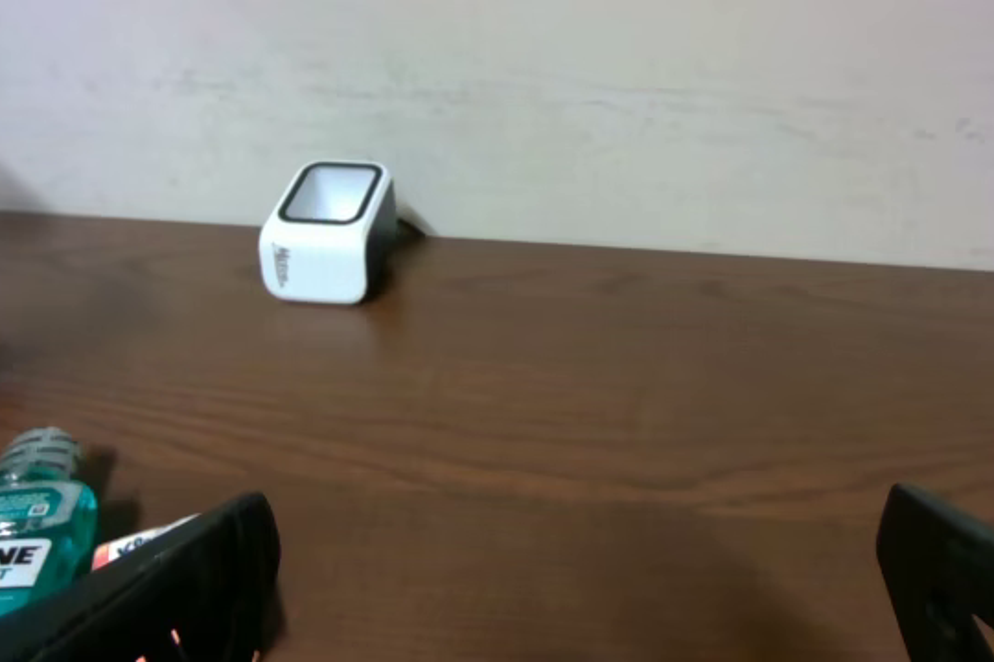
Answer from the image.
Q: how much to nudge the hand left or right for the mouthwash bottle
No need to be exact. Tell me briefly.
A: Looks like 23 cm to the left.
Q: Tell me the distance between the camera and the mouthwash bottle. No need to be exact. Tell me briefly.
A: The mouthwash bottle sits about 25 cm away.
